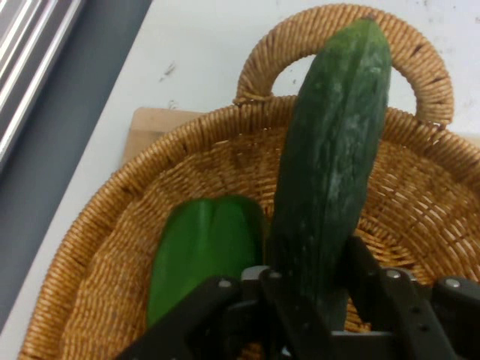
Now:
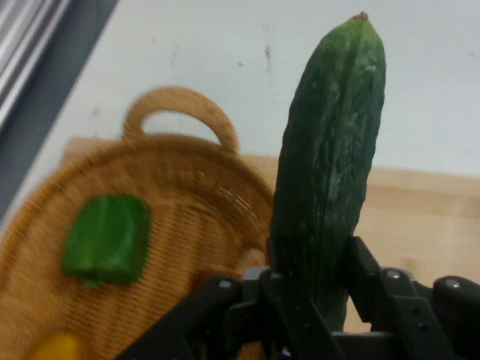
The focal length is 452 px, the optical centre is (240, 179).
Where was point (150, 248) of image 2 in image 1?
hidden
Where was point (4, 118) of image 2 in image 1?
[42, 86]
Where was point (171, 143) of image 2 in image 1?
hidden
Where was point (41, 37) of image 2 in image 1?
out of view
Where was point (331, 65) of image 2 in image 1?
moved
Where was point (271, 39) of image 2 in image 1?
out of view
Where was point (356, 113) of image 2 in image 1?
moved
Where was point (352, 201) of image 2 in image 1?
on the gripper
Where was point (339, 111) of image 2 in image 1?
moved
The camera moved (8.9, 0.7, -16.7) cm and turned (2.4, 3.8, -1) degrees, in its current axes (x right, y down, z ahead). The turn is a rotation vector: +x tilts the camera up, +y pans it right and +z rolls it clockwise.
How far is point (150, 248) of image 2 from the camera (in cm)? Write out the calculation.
In image 1: hidden, so can't triangulate
Depth ≈ 44.7 cm
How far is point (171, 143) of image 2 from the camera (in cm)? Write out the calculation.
In image 1: hidden, so can't triangulate
Depth ≈ 42.1 cm
